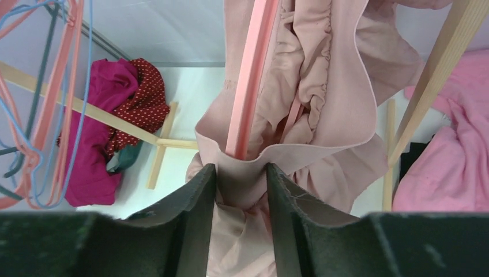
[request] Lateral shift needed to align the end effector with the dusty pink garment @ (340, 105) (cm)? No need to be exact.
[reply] right by 7 centimetres
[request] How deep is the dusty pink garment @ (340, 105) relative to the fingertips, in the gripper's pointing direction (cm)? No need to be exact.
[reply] 4 centimetres
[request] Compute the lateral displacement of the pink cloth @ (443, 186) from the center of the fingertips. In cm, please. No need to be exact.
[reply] right by 34 centimetres
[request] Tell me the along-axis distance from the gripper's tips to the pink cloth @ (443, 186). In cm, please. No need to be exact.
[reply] 12 centimetres
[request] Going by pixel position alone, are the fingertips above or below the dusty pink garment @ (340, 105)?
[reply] below
